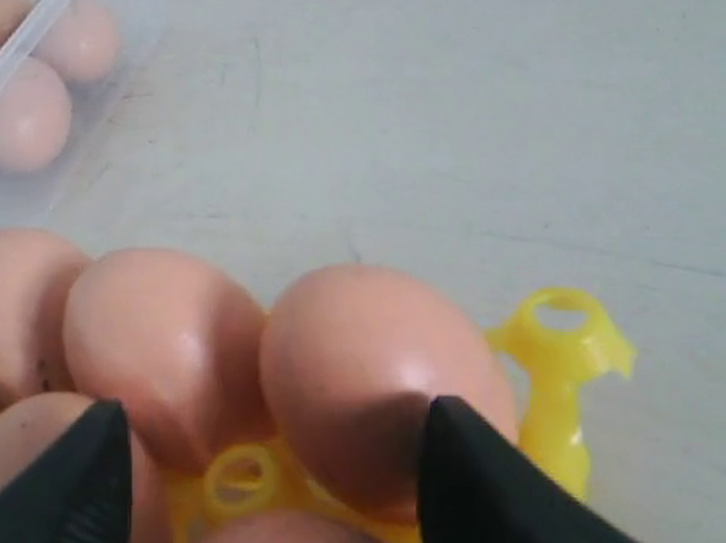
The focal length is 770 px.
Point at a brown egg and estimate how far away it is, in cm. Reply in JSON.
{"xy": [363, 345], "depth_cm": 13.1}
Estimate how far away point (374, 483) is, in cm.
12.9
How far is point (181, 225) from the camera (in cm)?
28.3
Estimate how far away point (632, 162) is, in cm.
22.8
